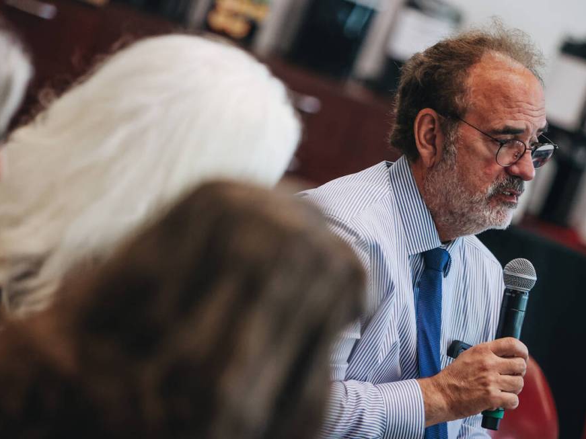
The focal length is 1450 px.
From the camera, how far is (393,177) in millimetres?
3107

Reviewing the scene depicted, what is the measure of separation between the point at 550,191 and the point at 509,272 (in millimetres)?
4593

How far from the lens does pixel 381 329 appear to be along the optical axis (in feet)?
8.82

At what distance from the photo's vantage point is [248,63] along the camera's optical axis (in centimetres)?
187

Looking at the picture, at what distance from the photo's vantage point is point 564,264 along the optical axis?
4969 mm

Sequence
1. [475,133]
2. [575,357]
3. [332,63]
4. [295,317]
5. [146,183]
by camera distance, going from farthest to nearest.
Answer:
[332,63], [575,357], [475,133], [146,183], [295,317]

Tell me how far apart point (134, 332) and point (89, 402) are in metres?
0.06

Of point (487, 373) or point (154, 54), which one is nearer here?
point (154, 54)

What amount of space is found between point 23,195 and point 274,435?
0.72 metres

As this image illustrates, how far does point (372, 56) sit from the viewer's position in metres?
7.84

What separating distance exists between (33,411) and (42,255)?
55cm

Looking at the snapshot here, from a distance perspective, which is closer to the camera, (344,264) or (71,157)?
(344,264)

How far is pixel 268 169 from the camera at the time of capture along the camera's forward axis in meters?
1.72

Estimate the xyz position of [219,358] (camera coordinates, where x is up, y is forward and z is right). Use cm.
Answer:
(-10, 103, -5)

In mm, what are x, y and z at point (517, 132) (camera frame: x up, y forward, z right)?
(183, 3035, 470)

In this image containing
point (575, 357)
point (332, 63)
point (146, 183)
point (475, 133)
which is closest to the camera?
point (146, 183)

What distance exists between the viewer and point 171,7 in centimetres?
680

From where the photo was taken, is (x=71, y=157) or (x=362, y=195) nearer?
(x=71, y=157)

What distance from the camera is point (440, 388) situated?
8.55ft

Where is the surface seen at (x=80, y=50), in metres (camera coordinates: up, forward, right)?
(0.77, 6.55, -0.96)

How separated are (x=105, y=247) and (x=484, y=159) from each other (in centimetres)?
157

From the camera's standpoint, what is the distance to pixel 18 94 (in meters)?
1.64

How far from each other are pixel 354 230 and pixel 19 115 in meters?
3.66
